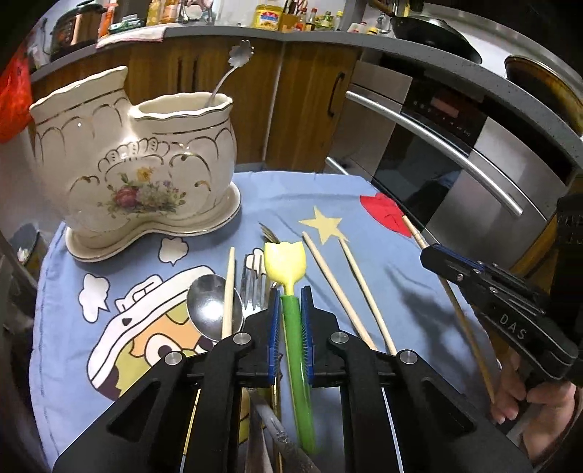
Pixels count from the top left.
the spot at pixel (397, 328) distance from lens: 169mm
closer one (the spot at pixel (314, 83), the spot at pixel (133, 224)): The spot at pixel (133, 224)
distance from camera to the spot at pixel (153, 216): 161mm
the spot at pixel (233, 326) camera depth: 143mm
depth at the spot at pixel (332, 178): 318mm
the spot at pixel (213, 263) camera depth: 183mm
